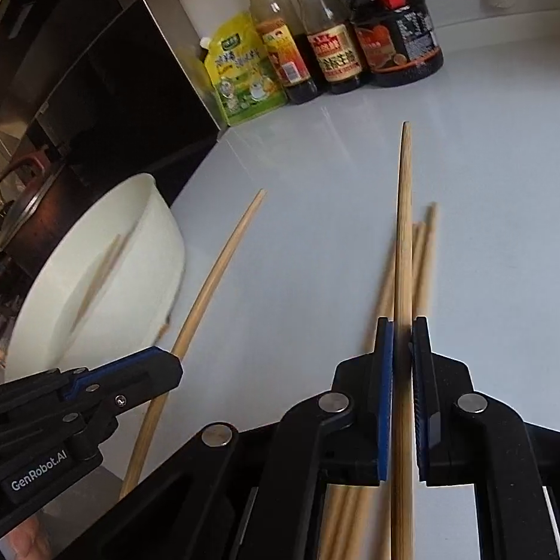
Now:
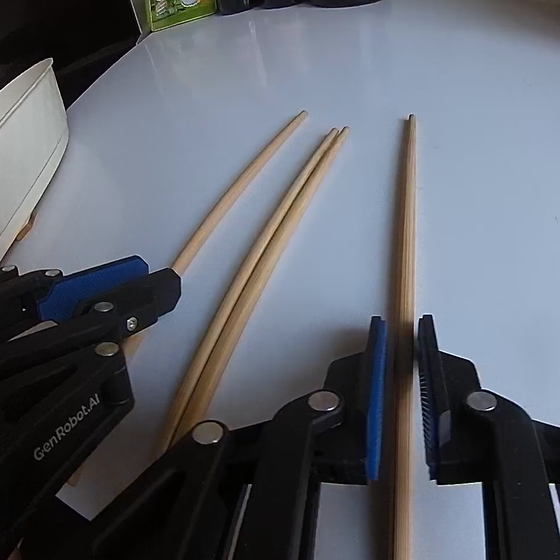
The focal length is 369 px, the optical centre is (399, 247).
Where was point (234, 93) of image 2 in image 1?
[336, 193]
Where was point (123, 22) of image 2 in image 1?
[199, 121]
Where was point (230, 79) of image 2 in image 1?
[328, 179]
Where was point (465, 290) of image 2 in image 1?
[555, 346]
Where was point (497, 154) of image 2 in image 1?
out of view
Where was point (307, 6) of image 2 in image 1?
[372, 87]
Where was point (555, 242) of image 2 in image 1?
out of view
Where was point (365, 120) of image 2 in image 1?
[458, 209]
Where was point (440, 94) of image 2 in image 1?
[513, 172]
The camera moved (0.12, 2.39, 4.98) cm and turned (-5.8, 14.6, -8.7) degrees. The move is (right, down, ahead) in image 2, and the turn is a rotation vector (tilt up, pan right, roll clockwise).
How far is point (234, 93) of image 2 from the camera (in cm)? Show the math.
Same point in image 1: (336, 193)
Lens distortion: too large to triangulate
Depth by eye ≈ 24.2 cm
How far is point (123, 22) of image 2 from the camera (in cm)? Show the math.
Same point in image 1: (199, 121)
Lens distortion: too large to triangulate
Depth by eye ≈ 36.2 cm
